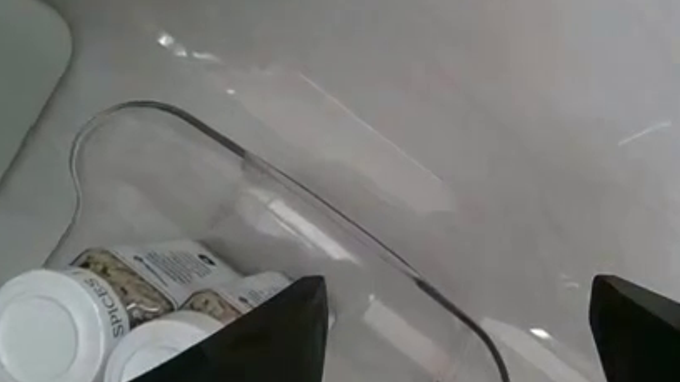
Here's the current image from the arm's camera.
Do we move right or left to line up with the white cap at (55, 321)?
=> For the white cap at (55, 321), it's left.
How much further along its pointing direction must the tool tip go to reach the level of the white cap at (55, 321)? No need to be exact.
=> Roughly 5 cm.
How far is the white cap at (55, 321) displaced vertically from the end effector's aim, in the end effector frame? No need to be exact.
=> 4 cm down in the wrist view.
